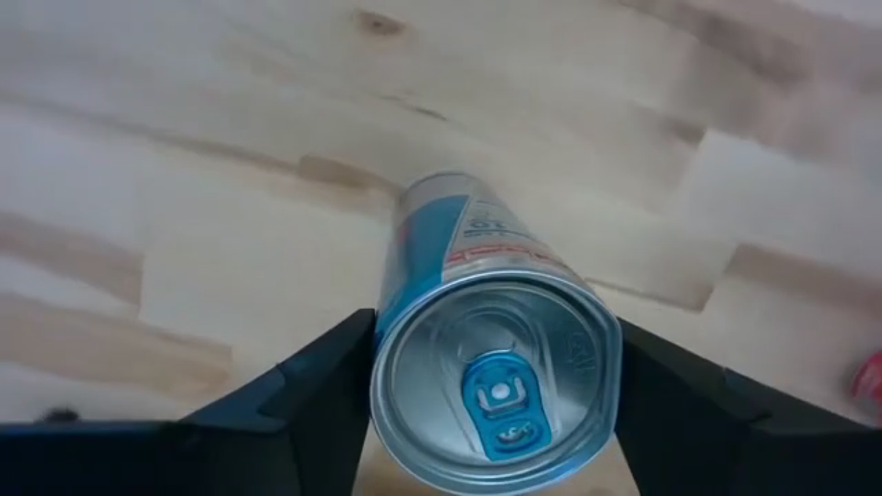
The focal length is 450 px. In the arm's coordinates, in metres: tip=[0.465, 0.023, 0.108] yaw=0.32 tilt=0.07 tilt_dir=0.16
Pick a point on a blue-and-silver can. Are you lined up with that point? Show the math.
Blue-and-silver can: at (494, 378)
Spot straight below the gripper: (486, 329)
Offset right in the picture: about 0.000 m
Offset up in the picture: about -0.001 m
Picture right, in the arm's axes = (cos(yaw), sin(yaw)) = (cos(0.32), sin(0.32)) = (0.949, 0.315)
Picture up, in the arm's axes = (-sin(yaw), cos(yaw)) = (-0.315, 0.949)
Move = offset right * picture right + offset up * picture up = 0.000 * (0.949, 0.315) + (-0.001) * (-0.315, 0.949) = (0.000, -0.001) m
New position = tip + move = (0.465, 0.023) + (0.000, -0.001) = (0.465, 0.022) m
Distance to move = sqrt(0.000^2 + (-0.001)^2) = 0.001 m
Lined up (within 0.02 m)? 0.001 < 0.02, so yes
